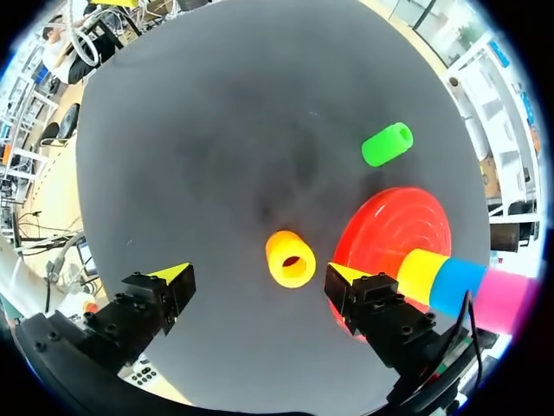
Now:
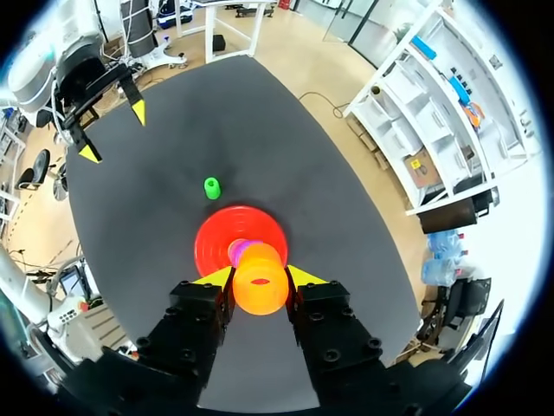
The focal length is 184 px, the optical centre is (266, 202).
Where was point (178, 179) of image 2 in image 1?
[301, 111]
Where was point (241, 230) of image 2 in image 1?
[418, 233]
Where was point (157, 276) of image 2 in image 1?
[230, 308]
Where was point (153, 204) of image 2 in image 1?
[238, 154]
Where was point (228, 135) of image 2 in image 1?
[373, 70]
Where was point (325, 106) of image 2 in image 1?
hidden
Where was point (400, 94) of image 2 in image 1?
[477, 93]
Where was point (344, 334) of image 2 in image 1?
on the gripper
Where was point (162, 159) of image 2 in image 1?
[261, 72]
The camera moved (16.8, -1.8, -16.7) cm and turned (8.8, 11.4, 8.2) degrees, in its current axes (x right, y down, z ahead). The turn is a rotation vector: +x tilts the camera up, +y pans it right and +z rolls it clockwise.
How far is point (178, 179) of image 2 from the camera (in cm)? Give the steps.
In image 1: (301, 111)
Lens distortion: too large to triangulate
Depth ≈ 34.2 cm
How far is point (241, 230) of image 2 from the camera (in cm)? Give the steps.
In image 1: (418, 233)
Lens distortion: too large to triangulate
Depth ≈ 31.9 cm
